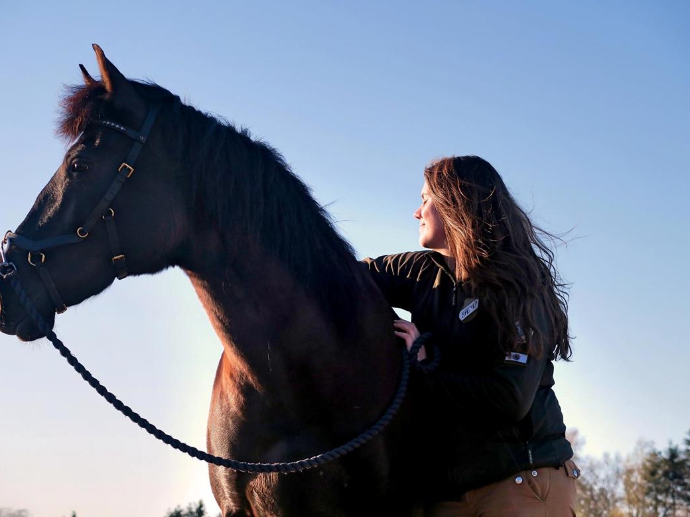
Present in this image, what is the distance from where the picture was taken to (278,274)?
305 cm

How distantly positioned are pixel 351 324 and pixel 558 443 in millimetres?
1201

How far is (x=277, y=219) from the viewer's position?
3119 mm

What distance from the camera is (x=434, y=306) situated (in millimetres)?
3606

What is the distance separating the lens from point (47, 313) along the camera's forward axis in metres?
2.93

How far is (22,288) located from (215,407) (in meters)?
1.22

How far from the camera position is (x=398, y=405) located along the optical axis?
3.15m

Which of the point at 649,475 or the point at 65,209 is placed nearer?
the point at 65,209

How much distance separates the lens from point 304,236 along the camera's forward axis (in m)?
3.17

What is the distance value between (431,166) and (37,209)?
2.18 m

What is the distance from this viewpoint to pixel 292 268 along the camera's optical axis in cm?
308

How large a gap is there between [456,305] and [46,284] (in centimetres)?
206

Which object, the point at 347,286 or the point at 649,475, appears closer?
the point at 347,286

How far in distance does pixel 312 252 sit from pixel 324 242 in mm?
111

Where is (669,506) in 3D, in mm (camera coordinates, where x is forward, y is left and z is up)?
(43327, -21654, -16566)

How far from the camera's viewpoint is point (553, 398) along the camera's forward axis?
3.35 meters

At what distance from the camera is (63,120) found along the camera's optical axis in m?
3.19

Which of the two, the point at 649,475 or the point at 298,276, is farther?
the point at 649,475

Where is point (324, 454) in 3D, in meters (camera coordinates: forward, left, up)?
(2.91, 0.09, -0.89)

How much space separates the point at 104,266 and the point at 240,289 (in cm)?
64

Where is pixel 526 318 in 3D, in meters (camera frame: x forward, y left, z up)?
(3.17, -0.89, -0.30)
